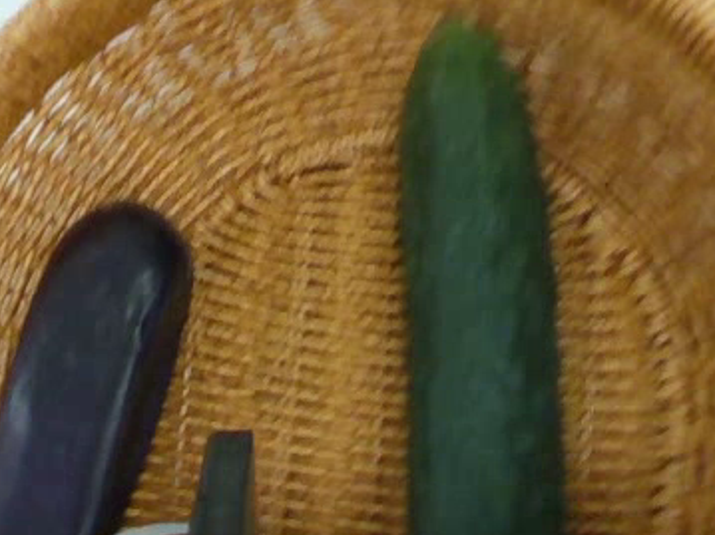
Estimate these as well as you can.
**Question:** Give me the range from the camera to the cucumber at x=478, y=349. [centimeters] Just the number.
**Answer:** 28.0

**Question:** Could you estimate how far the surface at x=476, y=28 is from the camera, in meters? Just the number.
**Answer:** 0.312

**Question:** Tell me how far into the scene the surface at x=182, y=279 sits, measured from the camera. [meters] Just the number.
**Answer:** 0.335

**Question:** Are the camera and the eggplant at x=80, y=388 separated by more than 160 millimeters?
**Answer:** Yes.

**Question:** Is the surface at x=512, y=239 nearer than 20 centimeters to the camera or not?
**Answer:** No.

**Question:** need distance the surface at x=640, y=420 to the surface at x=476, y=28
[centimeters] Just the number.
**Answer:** 10.8

